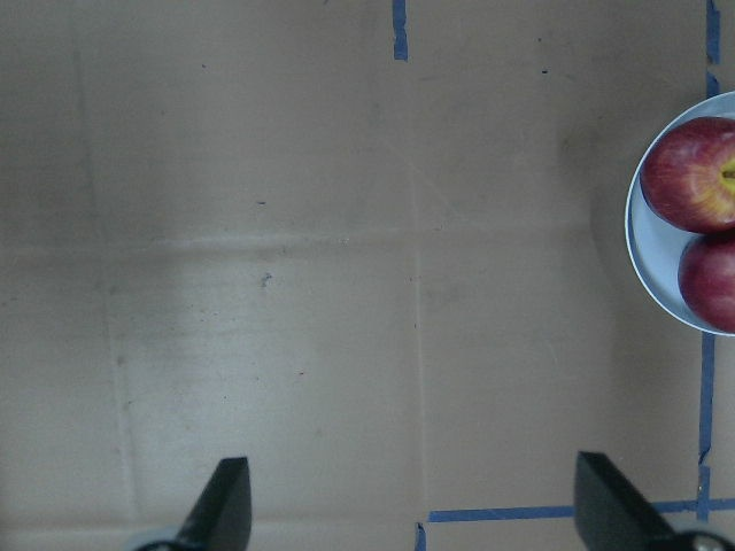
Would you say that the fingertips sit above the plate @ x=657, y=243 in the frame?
Nope.
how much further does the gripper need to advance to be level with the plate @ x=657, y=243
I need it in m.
0.250 m.
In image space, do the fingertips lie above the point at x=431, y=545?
Yep.
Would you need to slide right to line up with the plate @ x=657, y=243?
Yep.
